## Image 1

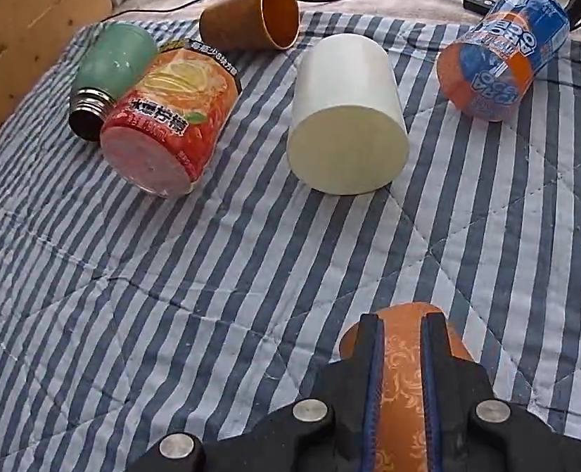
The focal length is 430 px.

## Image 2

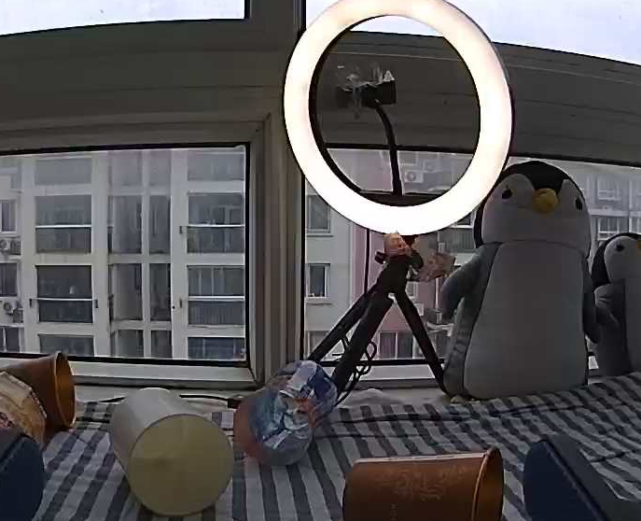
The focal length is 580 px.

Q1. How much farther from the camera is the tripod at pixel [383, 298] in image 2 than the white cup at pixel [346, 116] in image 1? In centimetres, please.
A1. 38.2 cm

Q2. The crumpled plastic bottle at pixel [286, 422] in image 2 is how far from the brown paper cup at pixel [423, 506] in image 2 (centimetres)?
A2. 17.6 cm

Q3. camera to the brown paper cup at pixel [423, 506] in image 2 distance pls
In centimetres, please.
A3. 28.8 cm

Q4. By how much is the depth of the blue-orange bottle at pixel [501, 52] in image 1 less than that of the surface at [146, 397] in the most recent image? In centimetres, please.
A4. 16.4 cm

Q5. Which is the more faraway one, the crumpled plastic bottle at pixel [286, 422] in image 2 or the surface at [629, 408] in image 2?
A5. the surface at [629, 408] in image 2

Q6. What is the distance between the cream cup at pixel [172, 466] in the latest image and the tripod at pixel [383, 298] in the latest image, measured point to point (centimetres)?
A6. 32.3 cm

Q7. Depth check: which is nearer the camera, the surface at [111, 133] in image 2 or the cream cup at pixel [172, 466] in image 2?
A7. the cream cup at pixel [172, 466] in image 2

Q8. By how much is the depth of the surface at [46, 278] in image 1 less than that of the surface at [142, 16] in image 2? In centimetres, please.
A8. 33.8 cm

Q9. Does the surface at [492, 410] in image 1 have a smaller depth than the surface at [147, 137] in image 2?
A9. yes

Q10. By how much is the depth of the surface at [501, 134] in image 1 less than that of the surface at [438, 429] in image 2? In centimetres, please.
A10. 25.1 cm

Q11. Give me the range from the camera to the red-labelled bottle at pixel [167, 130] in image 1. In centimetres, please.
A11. 26.8 cm

